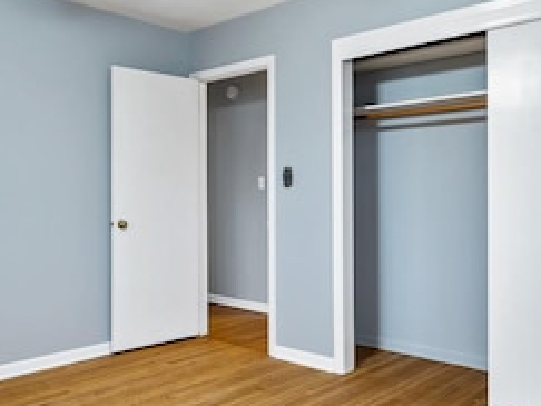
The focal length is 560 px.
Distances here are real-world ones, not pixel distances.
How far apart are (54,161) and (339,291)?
7.18 feet

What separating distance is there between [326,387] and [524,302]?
49.6 inches

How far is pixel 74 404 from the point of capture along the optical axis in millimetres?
3184

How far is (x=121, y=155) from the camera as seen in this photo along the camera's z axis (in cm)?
423

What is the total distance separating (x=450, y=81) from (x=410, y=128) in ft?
1.40

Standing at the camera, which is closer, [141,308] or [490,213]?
[490,213]

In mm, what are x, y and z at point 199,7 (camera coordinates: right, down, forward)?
(-558, -1477, 4226)

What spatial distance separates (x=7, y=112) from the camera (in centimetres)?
365

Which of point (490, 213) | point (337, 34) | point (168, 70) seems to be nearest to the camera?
point (490, 213)

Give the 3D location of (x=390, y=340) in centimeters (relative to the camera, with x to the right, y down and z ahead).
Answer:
(89, 104, 439)

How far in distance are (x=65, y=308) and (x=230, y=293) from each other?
8.42 feet

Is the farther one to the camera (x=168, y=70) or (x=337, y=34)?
(x=168, y=70)

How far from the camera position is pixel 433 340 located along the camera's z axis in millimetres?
4167

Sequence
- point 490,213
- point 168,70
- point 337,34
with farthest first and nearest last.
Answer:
point 168,70 > point 337,34 > point 490,213

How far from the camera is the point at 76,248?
404cm

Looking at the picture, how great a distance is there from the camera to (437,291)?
4129mm

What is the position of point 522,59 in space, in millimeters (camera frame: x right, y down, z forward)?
(1314, -763, 3084)

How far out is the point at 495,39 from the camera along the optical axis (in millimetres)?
3169

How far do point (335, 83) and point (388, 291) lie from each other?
1.64 meters

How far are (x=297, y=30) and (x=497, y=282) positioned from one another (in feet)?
7.10

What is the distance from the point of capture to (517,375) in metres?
3.14

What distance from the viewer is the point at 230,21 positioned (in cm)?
454
